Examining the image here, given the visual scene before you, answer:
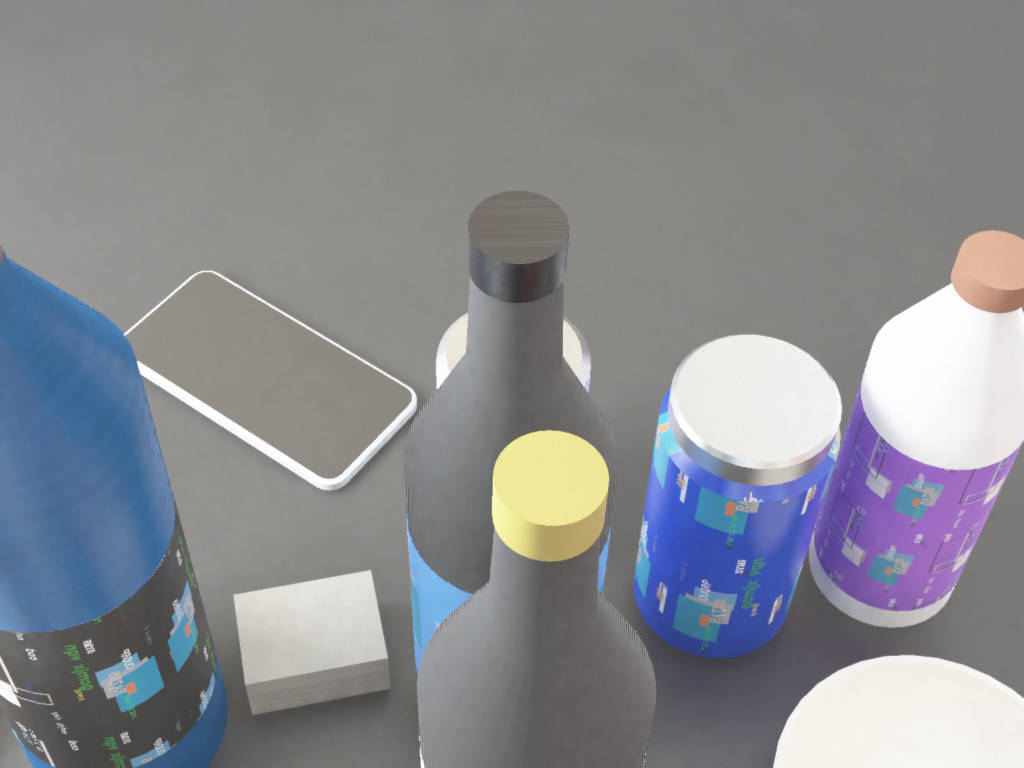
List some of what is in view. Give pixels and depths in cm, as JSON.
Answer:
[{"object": "block", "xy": [311, 642], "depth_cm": 67.4}, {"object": "bottle", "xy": [927, 443], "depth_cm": 61.0}]

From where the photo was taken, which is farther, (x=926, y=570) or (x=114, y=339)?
(x=926, y=570)

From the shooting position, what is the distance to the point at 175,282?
2.761 ft

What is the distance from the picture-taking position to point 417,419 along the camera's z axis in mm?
544

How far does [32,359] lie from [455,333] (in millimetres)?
234

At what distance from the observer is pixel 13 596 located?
1.684 ft

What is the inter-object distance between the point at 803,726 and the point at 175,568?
273 millimetres

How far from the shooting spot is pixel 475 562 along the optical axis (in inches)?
21.00

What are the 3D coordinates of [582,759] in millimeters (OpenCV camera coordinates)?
(21, 112, 462)

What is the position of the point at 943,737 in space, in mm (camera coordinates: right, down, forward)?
(188, 154, 672)

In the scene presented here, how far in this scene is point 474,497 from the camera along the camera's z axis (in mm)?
515

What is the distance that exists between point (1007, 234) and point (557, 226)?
0.213m

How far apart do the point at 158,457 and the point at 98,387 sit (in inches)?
2.22

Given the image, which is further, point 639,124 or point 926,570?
point 639,124

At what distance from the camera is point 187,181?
0.890 meters

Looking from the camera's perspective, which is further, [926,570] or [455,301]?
[455,301]

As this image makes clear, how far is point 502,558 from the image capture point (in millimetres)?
416

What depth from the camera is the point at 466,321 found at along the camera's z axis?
2.190 ft
